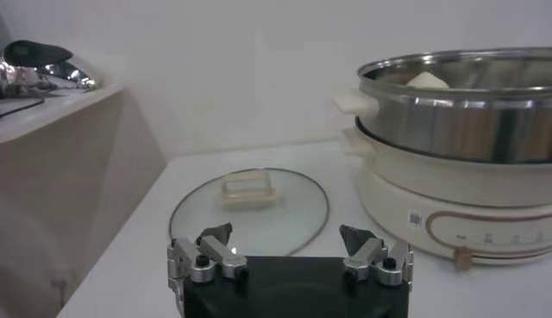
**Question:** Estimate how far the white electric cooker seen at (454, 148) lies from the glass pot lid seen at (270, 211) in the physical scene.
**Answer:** about 11.7 inches

